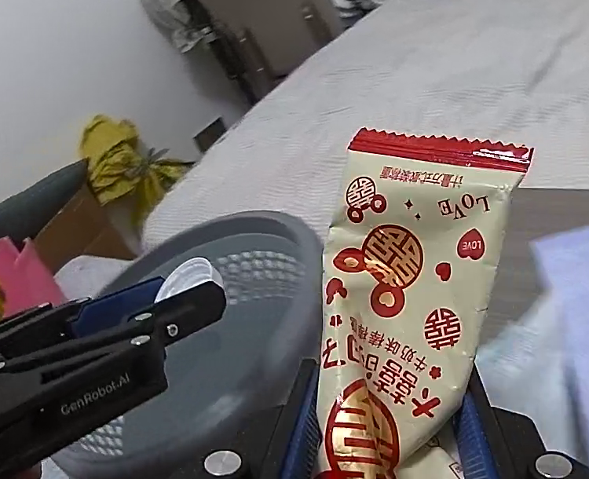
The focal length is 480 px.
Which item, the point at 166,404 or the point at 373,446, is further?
the point at 166,404

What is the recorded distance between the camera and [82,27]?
1459mm

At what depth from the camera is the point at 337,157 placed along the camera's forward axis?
0.68 metres

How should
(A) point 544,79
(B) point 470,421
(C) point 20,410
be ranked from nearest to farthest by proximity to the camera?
1. (B) point 470,421
2. (C) point 20,410
3. (A) point 544,79

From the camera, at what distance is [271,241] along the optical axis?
0.41m

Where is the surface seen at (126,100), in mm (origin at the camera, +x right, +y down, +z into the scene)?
(-625, -493, 1628)

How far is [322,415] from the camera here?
0.10 m

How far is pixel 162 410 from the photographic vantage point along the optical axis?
0.46 m

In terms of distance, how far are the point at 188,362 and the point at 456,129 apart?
437mm

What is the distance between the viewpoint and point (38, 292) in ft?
2.43

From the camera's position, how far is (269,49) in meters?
1.52

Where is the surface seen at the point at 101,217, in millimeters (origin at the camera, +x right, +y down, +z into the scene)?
(-552, -62, 1296)

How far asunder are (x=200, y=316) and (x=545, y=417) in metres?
0.15

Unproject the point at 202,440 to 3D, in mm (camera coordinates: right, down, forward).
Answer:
(-52, 104, 236)

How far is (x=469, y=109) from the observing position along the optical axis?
2.045 feet

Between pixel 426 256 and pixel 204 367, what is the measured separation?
0.43m

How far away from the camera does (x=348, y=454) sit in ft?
0.30

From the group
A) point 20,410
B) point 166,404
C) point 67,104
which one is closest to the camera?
point 20,410

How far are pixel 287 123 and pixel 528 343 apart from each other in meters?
0.75

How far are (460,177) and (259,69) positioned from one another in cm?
160.0

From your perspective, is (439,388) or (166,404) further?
(166,404)

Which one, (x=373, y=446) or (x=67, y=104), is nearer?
(x=373, y=446)

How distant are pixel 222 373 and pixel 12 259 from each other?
0.66m
